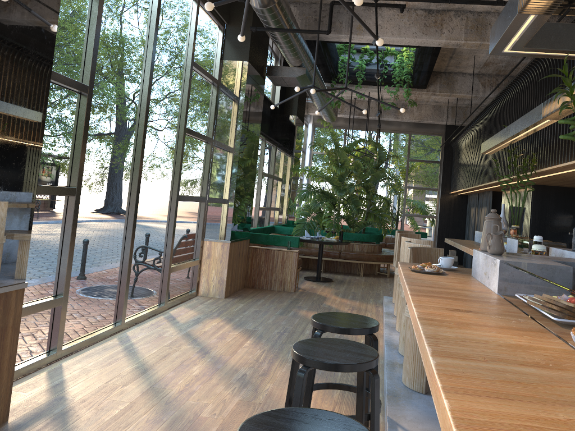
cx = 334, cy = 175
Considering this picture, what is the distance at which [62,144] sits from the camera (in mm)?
3787

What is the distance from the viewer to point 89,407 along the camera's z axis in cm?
309

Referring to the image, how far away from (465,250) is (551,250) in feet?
5.35

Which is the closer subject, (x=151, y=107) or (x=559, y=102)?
(x=559, y=102)

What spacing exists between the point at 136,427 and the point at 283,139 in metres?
8.33

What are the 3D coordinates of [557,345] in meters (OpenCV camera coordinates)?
(0.61, 0.46, 1.35)

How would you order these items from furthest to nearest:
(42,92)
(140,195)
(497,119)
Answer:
(497,119) → (140,195) → (42,92)

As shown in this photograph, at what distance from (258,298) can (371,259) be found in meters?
3.61

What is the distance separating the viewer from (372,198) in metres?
11.3

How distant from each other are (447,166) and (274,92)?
6382mm

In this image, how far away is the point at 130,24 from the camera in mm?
4620

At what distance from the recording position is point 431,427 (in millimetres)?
2891

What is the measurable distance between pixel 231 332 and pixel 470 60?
7.12 metres

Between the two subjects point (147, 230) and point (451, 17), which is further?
point (451, 17)

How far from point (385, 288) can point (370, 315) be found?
7.73ft

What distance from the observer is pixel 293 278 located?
7681mm

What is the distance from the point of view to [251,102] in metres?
7.29

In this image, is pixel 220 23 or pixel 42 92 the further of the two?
pixel 220 23

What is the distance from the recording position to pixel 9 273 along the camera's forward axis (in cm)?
275

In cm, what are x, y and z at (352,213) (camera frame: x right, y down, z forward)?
(40, 85, 1113)

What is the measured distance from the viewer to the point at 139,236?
5.13 metres

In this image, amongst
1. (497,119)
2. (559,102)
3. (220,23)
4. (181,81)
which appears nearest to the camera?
(559,102)

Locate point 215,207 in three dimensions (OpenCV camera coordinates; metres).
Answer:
(-1.63, 0.44, 6.84)
